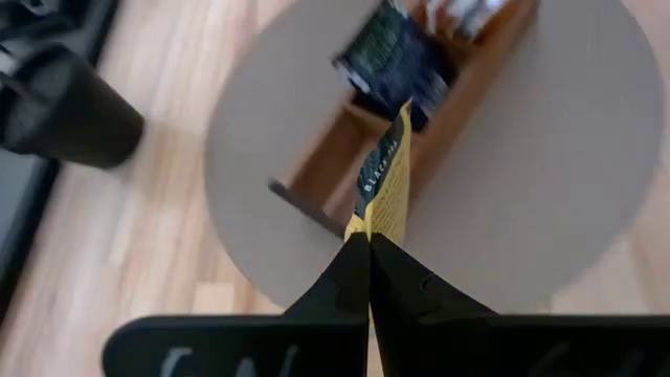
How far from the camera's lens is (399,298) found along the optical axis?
0.067 meters

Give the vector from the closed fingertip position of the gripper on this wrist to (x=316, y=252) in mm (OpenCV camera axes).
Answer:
(-27, 30, 160)

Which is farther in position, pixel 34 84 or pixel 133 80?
pixel 133 80

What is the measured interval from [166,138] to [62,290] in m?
0.192

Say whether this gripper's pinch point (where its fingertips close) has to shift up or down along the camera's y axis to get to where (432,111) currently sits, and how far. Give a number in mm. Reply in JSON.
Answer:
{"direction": "up", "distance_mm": 78}

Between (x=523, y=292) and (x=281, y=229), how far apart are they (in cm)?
18.5

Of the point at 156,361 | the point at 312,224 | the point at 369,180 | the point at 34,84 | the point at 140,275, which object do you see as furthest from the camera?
the point at 34,84

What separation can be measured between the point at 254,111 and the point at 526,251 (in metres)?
0.273

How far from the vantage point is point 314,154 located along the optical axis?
247 mm

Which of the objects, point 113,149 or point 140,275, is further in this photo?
point 113,149

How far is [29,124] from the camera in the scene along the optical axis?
1.085 feet

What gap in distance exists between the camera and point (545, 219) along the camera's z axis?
223 mm

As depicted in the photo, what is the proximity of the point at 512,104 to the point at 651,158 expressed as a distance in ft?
0.303

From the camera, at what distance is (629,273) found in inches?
7.82

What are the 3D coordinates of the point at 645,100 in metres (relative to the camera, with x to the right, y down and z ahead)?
(0.210, -0.062, 0.229)

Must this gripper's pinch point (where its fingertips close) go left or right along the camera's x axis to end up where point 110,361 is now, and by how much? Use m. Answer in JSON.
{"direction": "left", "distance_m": 0.034}

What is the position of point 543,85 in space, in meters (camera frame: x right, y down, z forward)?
(0.157, -0.081, 0.255)

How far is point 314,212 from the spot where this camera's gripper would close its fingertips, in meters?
0.102

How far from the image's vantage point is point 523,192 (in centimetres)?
23.3

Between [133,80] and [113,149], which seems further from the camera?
[133,80]

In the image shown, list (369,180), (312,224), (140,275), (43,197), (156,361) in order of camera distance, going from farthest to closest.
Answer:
(43,197) → (140,275) → (312,224) → (369,180) → (156,361)

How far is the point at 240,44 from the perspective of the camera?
396 mm

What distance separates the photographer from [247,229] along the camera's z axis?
30.0 centimetres

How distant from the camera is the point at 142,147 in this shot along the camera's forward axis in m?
0.390

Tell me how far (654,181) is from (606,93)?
0.070 meters

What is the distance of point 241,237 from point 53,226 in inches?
10.47

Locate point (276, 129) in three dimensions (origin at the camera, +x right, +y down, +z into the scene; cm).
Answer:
(-5.9, -6.1, 33.0)
